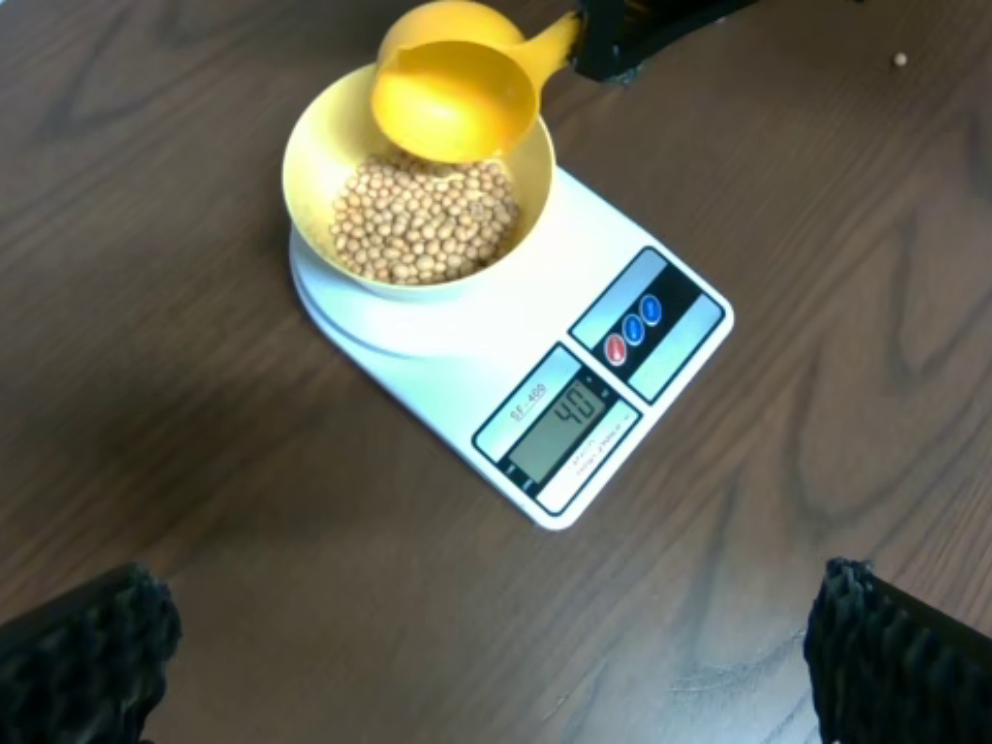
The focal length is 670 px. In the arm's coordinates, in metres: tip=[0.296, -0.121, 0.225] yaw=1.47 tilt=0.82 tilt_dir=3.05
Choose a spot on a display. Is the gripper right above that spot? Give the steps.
Display: at (563, 424)
Where the gripper would land: (492, 621)
Error right in the image ≈ 0.032 m
Error up in the image ≈ 0.089 m
Image right, in the arm's axes = (cos(yaw), sin(yaw)) = (cos(1.47), sin(1.47)) = (0.101, 0.995)
Image up, in the arm's axes = (-sin(yaw), cos(yaw)) = (-0.995, 0.101)
Move = error right * image right + error up * image up = 0.032 * (0.101, 0.995) + 0.089 * (-0.995, 0.101) = (-0.085, 0.041) m
New position = tip + move = (0.296, -0.121) + (-0.085, 0.041) = (0.211, -0.080) m
Length of the move = sqrt((-0.085)^2 + 0.041^2) = 0.094 m
Lined up (within 0.02 m)? 0.094 >= 0.02, so no
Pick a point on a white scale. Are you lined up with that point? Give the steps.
White scale: at (540, 368)
Where the gripper would land: (492, 621)
Error right in the image ≈ 0.021 m
Error up in the image ≈ 0.116 m
Image right, in the arm's axes = (cos(yaw), sin(yaw)) = (cos(1.47), sin(1.47)) = (0.101, 0.995)
Image up, in the arm's axes = (-sin(yaw), cos(yaw)) = (-0.995, 0.101)
Move = error right * image right + error up * image up = 0.021 * (0.101, 0.995) + 0.116 * (-0.995, 0.101) = (-0.113, 0.033) m
New position = tip + move = (0.296, -0.121) + (-0.113, 0.033) = (0.183, -0.088) m
Length of the move = sqrt((-0.113)^2 + 0.033^2) = 0.118 m
Lined up (within 0.02 m)? 0.118 >= 0.02, so no
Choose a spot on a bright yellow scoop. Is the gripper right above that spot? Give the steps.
Bright yellow scoop: at (461, 71)
Where the gripper would land: (492, 621)
Error right in the image ≈ -0.015 m
Error up in the image ≈ 0.194 m
Image right, in the arm's axes = (cos(yaw), sin(yaw)) = (cos(1.47), sin(1.47)) = (0.101, 0.995)
Image up, in the arm's axes = (-sin(yaw), cos(yaw)) = (-0.995, 0.101)
Move = error right * image right + error up * image up = -0.015 * (0.101, 0.995) + 0.194 * (-0.995, 0.101) = (-0.195, 0.005) m
New position = tip + move = (0.296, -0.121) + (-0.195, 0.005) = (0.101, -0.116) m
Length of the move = sqrt((-0.195)^2 + 0.005^2) = 0.195 m
Lined up (within 0.02 m)? 0.195 >= 0.02, so no
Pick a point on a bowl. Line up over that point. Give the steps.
Bowl: at (337, 135)
Where the gripper would land: (492, 621)
Error right in the image ≈ -0.077 m
Error up in the image ≈ 0.215 m
Image right, in the arm's axes = (cos(yaw), sin(yaw)) = (cos(1.47), sin(1.47)) = (0.101, 0.995)
Image up, in the arm's axes = (-sin(yaw), cos(yaw)) = (-0.995, 0.101)
Move = error right * image right + error up * image up = -0.077 * (0.101, 0.995) + 0.215 * (-0.995, 0.101) = (-0.222, -0.055) m
New position = tip + move = (0.296, -0.121) + (-0.222, -0.055) = (0.074, -0.176) m
Length of the move = sqrt((-0.222)^2 + (-0.055)^2) = 0.229 m
Lined up already (within 0.02 m)? 0.229 >= 0.02, so no
